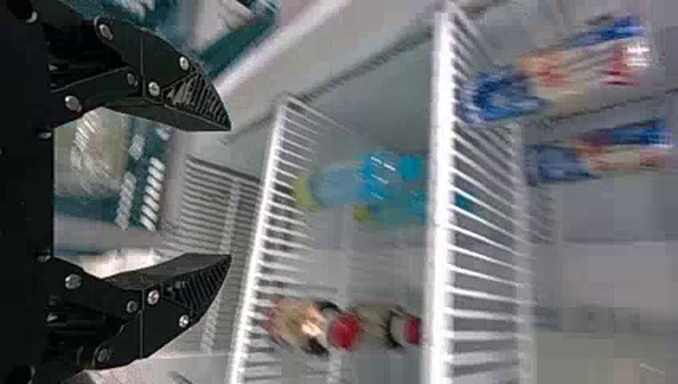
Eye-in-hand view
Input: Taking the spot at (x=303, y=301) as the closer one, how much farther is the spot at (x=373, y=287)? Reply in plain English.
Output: About 23.2 cm further away.
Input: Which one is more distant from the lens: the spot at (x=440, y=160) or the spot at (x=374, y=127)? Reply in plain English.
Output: I'd go with the spot at (x=374, y=127).
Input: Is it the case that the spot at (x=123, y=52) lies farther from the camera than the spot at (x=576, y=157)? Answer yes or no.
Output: no
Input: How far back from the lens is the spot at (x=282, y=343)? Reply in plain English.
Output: Approximately 43.3 cm.
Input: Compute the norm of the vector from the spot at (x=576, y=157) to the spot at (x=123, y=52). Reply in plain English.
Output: Roughly 42.1 cm in a straight line.
